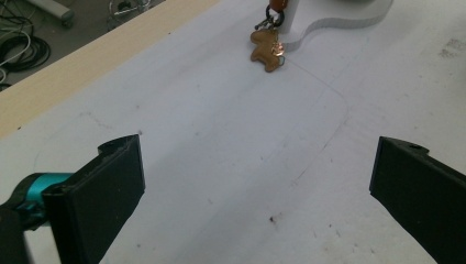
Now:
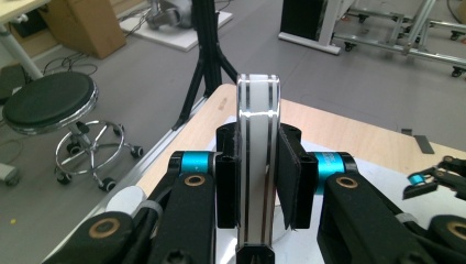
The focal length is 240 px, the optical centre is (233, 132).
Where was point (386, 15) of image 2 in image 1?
out of view
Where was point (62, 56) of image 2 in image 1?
out of view
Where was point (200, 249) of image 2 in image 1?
on the gripper
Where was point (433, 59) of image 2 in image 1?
out of view
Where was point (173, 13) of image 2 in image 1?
out of view
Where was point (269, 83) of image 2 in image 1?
out of view
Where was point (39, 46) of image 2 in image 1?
out of view
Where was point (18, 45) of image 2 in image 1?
out of view
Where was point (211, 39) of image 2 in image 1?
out of view
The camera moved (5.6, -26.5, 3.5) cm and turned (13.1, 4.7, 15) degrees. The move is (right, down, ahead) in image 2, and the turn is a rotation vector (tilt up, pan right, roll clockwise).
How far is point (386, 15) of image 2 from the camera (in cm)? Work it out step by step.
Same point in image 1: out of view, so can't triangulate
Estimated depth ≈ 204.5 cm
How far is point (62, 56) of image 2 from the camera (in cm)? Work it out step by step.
Same point in image 1: out of view, so can't triangulate
Estimated depth ≈ 192.5 cm
